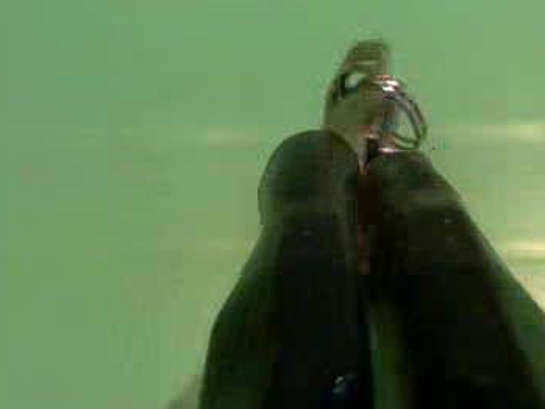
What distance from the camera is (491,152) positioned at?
0.125 m

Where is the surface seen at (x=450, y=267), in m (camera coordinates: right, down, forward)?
(0.018, 0.006, 0.065)

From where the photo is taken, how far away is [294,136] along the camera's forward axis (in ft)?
0.416

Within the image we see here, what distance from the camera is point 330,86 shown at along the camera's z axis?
13.5 centimetres

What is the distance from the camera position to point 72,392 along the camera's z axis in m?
0.121

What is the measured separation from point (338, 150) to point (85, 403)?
0.064m

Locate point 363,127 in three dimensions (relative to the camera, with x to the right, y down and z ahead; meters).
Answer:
(0.018, -0.015, 0.122)

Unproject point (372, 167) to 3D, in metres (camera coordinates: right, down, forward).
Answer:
(0.017, -0.006, 0.108)

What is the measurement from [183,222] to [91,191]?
24 mm

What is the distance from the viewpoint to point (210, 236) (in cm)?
12.8

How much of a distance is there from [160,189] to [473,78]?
0.234ft

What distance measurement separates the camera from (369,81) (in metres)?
0.131

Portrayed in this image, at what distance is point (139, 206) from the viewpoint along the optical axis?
135 millimetres

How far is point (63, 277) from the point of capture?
13.2 cm

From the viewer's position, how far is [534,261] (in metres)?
0.115

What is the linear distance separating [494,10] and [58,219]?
0.357 feet

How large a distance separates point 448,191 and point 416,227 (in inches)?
0.95
